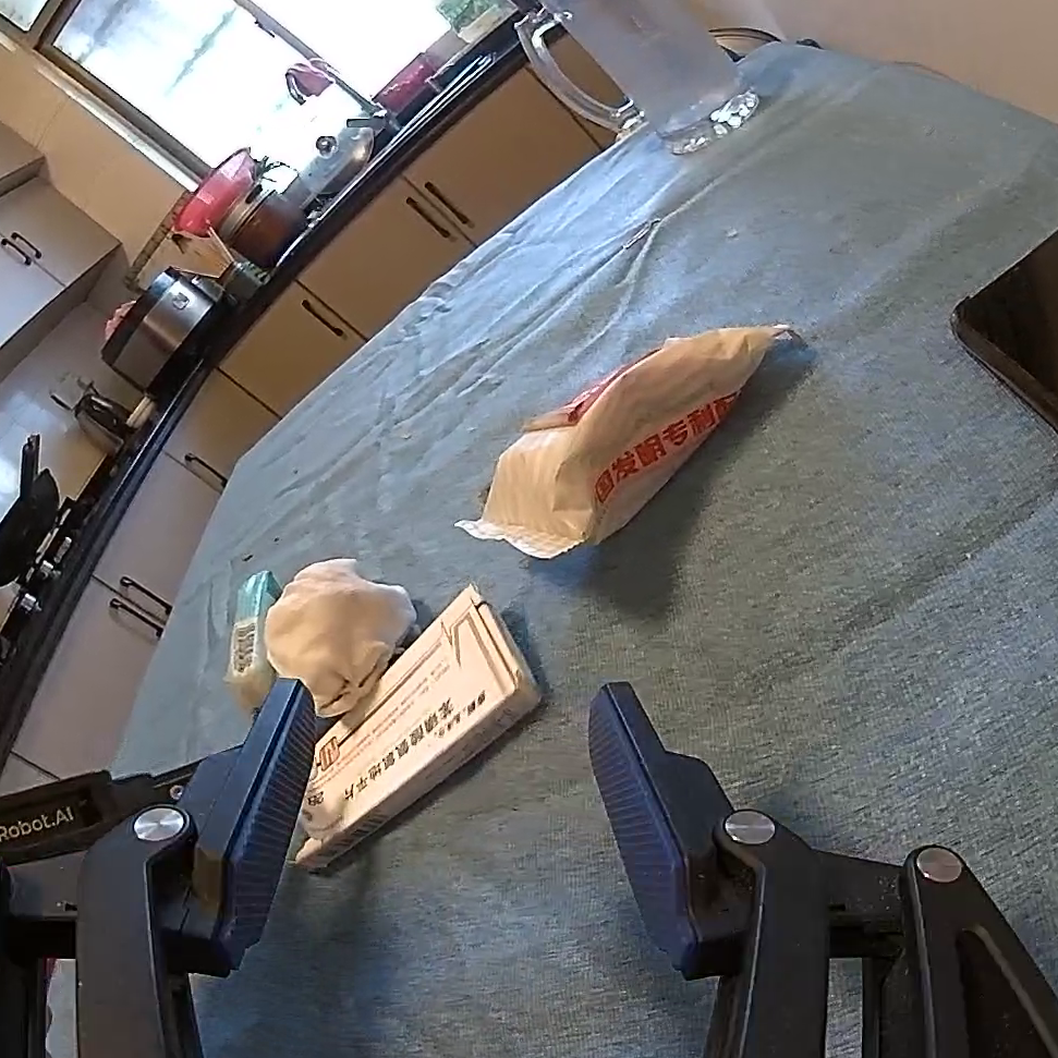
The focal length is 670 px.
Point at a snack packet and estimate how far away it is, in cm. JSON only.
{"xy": [584, 464], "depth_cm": 19.3}
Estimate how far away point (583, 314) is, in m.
0.345
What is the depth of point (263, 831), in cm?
8.2
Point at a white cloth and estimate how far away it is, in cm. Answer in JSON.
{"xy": [337, 627], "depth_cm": 24.9}
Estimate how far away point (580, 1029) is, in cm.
12.2
